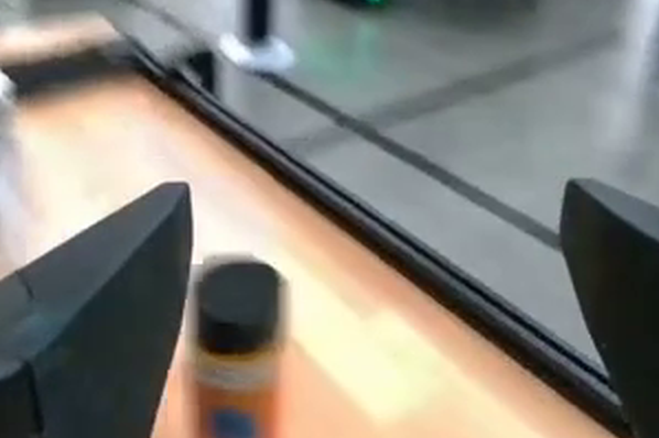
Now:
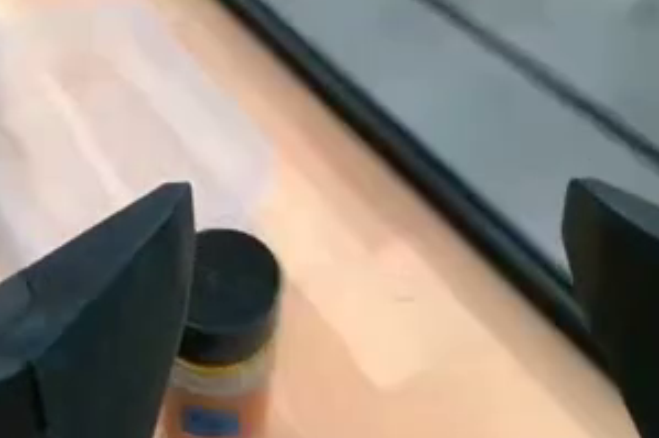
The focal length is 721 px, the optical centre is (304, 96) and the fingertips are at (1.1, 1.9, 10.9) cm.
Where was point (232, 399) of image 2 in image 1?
[246, 397]
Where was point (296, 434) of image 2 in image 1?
out of view
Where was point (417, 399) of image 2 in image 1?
[411, 429]
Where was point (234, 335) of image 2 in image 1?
[242, 327]
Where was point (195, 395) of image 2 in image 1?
[218, 395]
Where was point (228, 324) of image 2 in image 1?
[236, 316]
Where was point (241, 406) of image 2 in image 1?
[256, 411]
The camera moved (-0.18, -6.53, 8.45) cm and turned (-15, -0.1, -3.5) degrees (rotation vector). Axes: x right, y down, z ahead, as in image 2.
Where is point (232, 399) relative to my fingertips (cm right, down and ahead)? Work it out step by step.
Same point in image 1: (246, 397)
Lens distortion: small
Corrected for the turn = (246, 397) rotated by (15, 0.1, 3.5) degrees = (240, 189)
Shift in y = 189 - 399 = -210 px
Pixels from centre = 189 - 96 = 93 px
Depth = (focal length * move down - pixels from centre * move ahead) / shift = (721 * (-6.53) - 93 * 8.45) / (-210) = (-4708.13 - 785.85) / (-210) = -5493.98 / (-210) = 26.2 cm
Right of the camera = (x - centre x) * depth / focal length = (232 - 304) * 26.2 / 721 = -2.6 cm
Down from the camera = (y - centre y) * depth / focal length = (399 - 96) * 26.2 / 721 = 11.0 cm
Offset = (right, down, depth) - fingertips = (-2.6, 11.0, 26.2) - (1.1, 1.9, 10.9) = (-3.7, 9.1, 15.3) cm
Is that point where the fingertips would close? no
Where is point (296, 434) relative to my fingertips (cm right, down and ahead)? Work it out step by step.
Same point in image 1: out of view, so can't triangulate
Depth by eye ≈ 32.3 cm
Right of the camera ≈ -0.3 cm
Down from the camera ≈ 15.3 cm
Offset = (right, down, depth) - fingertips = (-0.3, 15.3, 32.3) - (1.1, 1.9, 10.9) = (-1.4, 13.4, 21.4) cm
Is that point where the fingertips would close? no
